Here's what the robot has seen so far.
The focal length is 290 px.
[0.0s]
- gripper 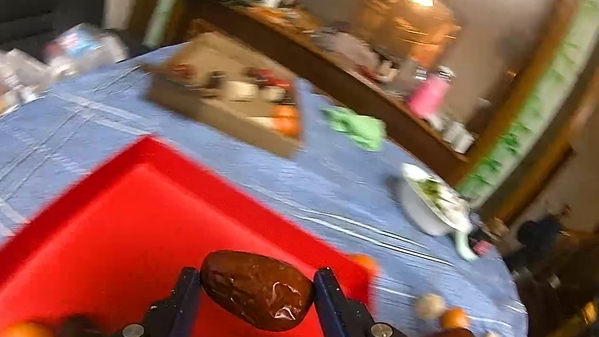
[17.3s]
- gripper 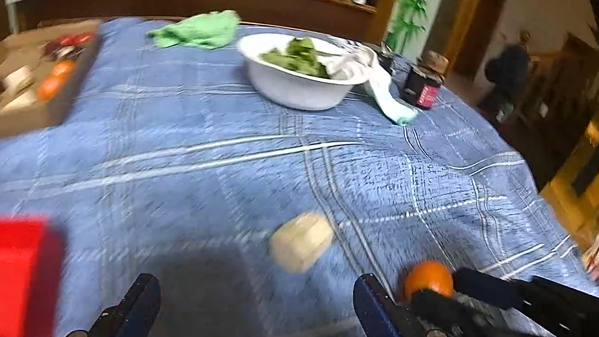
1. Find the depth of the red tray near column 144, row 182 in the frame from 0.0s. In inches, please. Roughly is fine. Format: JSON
{"answer_in": 9}
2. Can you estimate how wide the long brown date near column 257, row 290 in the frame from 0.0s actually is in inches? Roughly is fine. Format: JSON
{"answer_in": 1}
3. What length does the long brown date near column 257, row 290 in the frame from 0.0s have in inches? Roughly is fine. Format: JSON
{"answer_in": 2}
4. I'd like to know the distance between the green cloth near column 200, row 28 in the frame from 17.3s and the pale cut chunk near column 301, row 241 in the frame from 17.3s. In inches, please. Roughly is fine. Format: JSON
{"answer_in": 16}
